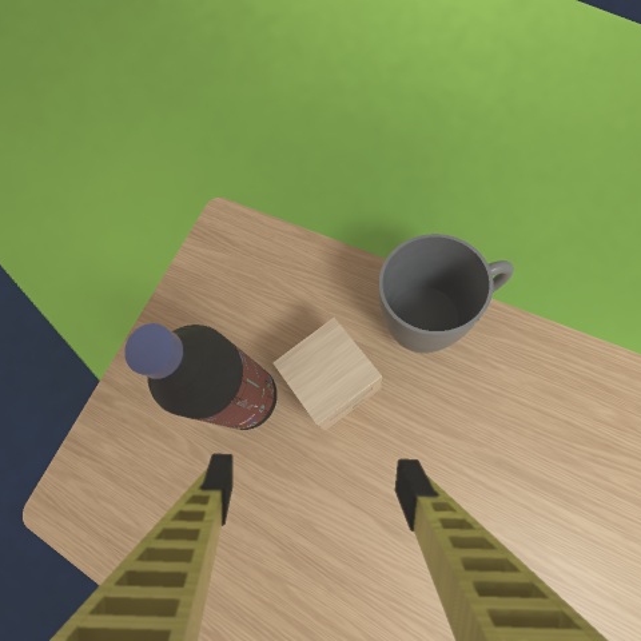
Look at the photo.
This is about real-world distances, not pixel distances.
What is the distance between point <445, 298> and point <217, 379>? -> 24.3 cm.
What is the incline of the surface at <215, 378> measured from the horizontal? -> 64 degrees.
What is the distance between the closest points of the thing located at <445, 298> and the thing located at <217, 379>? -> 11.3 cm.
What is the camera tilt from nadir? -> 19 degrees.
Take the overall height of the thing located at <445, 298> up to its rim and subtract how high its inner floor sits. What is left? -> 8.7 cm.
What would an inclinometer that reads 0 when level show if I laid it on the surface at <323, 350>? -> 0 degrees.
